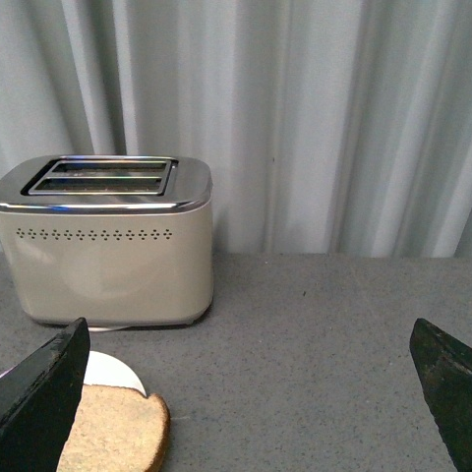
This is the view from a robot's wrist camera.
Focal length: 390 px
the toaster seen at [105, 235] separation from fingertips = 34 cm
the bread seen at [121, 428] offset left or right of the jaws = left by 9 cm
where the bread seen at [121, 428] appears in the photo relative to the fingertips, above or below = below
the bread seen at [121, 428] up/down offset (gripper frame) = down by 25 cm
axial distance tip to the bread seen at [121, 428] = 14 cm
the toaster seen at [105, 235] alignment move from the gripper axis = left by 12 cm, then down by 13 cm
